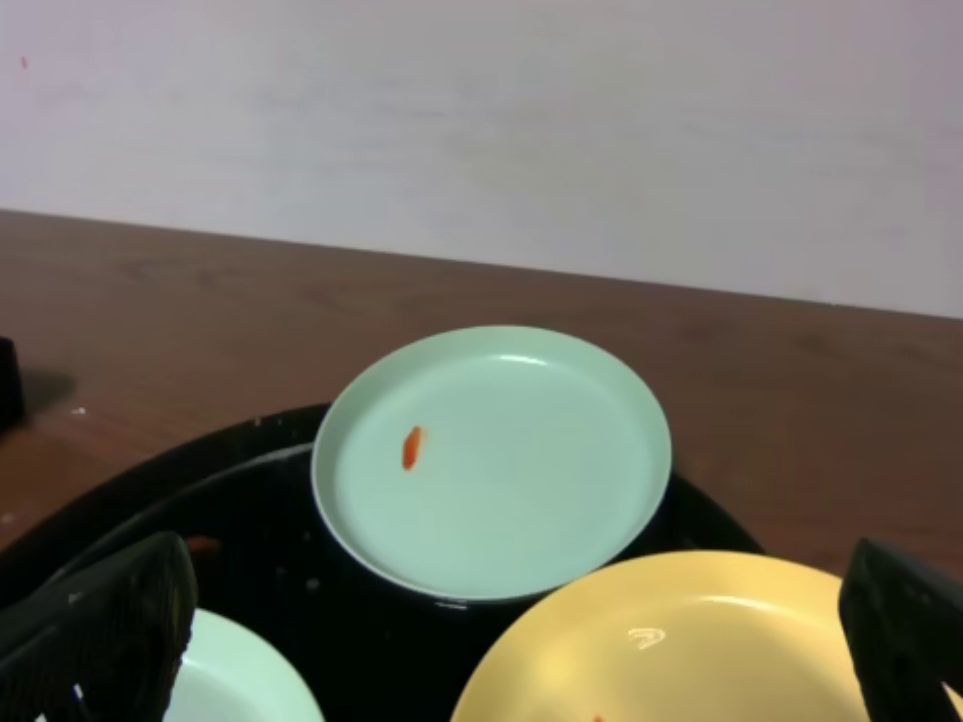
How far apart, point to point, are the back blue plate near <489, 463> and the yellow plate near <718, 641>, in millimetres?
Somewhere around 145mm.
farther from camera: the yellow plate near <718, 641> or the back blue plate near <489, 463>?
The back blue plate is further.
Is the back blue plate near <489, 463>'s width under 100mm? Answer yes or no.
no
